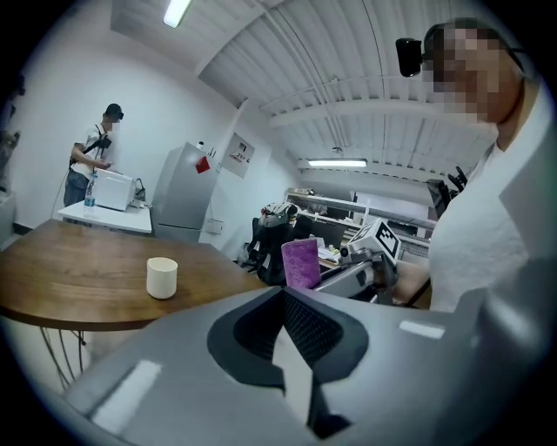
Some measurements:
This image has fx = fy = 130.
Prompt: ok so point (388, 204) and point (345, 277), which one is further away from the camera in this shot
[1] point (345, 277)
[2] point (388, 204)
Response: 2

Prompt: ok so point (234, 216) and the cloth seen at (301, 261), which one is further away from the camera in this shot
[1] point (234, 216)
[2] the cloth seen at (301, 261)
Response: 1

Prompt: ok so point (355, 284) and point (190, 291), which one is further away from the camera in this shot
[1] point (355, 284)
[2] point (190, 291)
Response: 2

Prompt: ok so point (237, 197) and point (369, 255), which one is further away from the camera in this shot
[1] point (237, 197)
[2] point (369, 255)
Response: 1

Prompt: The cloth seen at (301, 261) is how far from point (190, 291)?
[1] 16.1 inches
[2] 31.1 inches
[3] 60.2 inches
Response: 1

